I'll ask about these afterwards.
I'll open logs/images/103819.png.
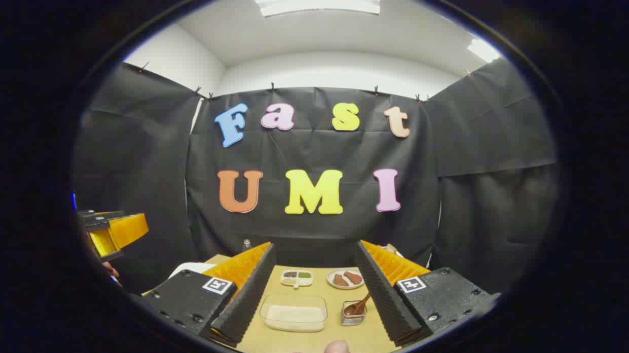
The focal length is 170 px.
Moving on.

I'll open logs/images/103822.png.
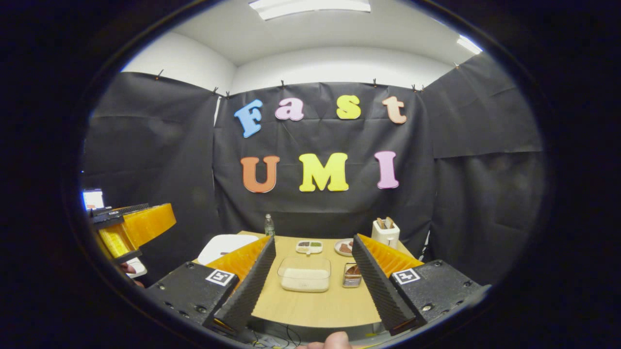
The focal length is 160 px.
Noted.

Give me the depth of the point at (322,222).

109.5 cm or so.

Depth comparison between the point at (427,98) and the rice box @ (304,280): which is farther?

The point at (427,98) is the more distant one.

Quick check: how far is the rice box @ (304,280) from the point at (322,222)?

Just about 62.0 cm.

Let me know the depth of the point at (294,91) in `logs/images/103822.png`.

That's 118.3 cm.

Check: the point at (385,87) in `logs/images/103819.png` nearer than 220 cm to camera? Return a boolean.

true

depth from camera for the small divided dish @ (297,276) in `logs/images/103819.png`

It's 67.8 cm away.

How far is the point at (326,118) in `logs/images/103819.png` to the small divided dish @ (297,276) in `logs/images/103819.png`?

115.5 cm

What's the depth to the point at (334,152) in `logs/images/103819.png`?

It's 106.4 cm away.

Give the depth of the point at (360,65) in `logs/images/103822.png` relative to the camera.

That's 133.0 cm.

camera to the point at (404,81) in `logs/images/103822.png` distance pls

About 121.9 cm.

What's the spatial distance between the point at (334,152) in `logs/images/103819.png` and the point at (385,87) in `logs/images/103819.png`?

It comes to 109.9 cm.

